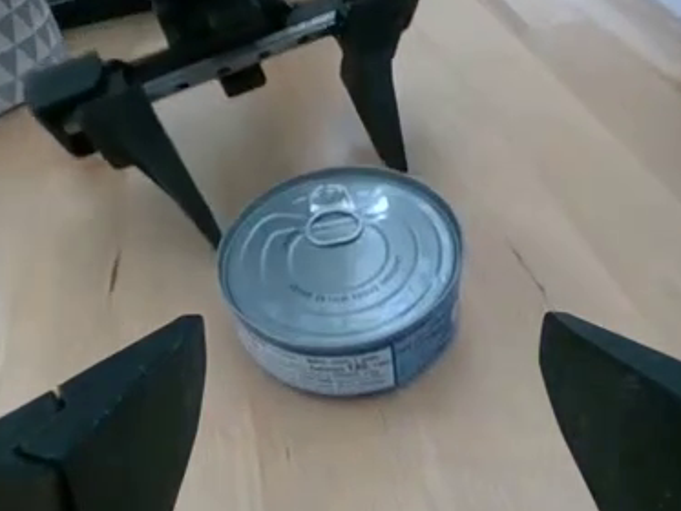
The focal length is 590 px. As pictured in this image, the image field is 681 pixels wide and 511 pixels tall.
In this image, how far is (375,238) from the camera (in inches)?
7.74

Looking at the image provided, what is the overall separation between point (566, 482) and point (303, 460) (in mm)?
78

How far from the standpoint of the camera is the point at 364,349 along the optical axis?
0.176 m

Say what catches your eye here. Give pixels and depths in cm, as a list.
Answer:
- can (342, 278): 18.8 cm

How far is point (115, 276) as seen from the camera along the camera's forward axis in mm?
255

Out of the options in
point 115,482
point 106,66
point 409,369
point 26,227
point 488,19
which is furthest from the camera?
point 488,19

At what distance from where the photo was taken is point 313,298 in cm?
18.5

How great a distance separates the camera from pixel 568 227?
0.800 feet

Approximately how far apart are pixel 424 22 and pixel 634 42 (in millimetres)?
125

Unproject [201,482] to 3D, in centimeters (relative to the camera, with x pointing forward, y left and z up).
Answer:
(18.7, 4.4, -7.1)

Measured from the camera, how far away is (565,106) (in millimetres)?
301

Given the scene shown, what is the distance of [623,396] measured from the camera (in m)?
0.084

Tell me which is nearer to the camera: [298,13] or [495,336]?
[495,336]

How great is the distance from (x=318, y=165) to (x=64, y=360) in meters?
0.144

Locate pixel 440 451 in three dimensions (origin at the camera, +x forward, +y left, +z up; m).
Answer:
(0.185, -0.031, -0.060)

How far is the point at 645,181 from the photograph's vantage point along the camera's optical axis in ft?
0.841

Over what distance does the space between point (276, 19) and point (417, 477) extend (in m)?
0.194

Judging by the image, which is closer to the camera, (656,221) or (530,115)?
(656,221)
